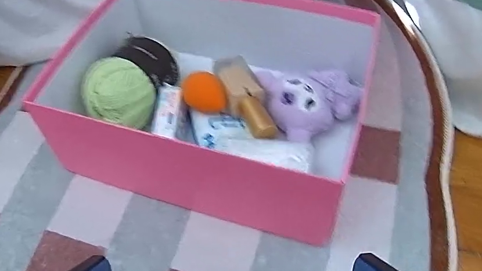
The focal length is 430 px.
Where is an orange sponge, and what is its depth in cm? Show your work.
Position in the image: (204, 91)
Endpoints: (182, 96), (225, 89)
Apparent size = sqrt((225 - 182)^2 + (96 - 89)^2) = 44 px
Physical size ≈ 4.4 cm
Distance = focal length * physical size / apparent size = 430 * 4.4 / 44 = 43.0 cm
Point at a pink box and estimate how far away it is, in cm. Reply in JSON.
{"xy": [191, 181], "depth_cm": 35.3}
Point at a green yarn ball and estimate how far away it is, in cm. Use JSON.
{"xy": [119, 94], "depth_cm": 40.5}
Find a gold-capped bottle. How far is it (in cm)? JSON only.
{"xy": [245, 89], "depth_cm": 41.7}
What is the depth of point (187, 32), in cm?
49.3
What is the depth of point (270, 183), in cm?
31.2
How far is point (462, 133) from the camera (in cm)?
44.0
